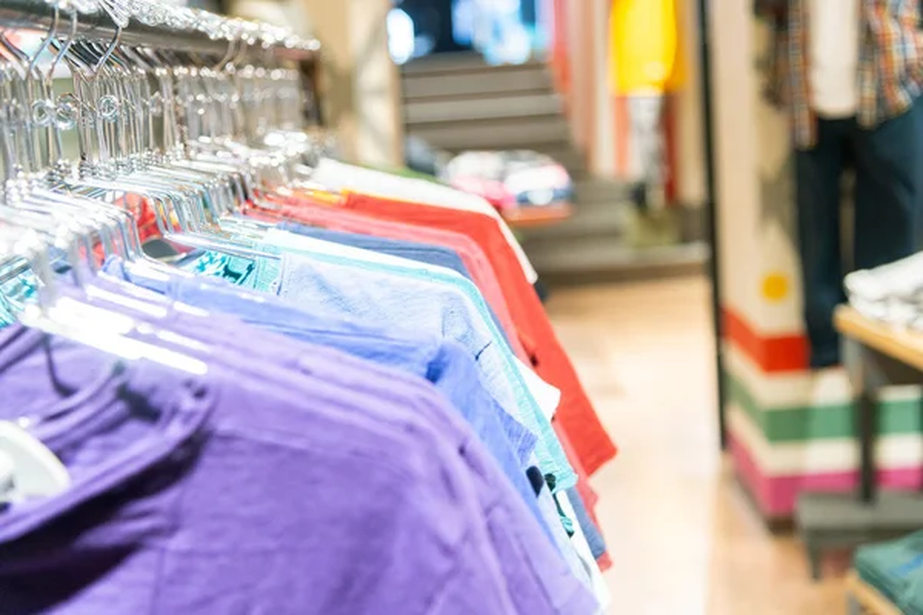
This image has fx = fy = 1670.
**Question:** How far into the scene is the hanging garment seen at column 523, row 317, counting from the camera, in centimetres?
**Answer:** 195 cm.

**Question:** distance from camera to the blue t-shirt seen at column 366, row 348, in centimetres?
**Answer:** 156 cm.

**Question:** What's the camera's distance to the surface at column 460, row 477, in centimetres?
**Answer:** 146 cm.

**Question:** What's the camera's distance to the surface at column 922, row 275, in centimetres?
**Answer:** 249 cm.

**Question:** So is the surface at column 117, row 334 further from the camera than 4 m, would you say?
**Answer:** Nope.

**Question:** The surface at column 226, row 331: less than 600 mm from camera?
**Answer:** Nope.

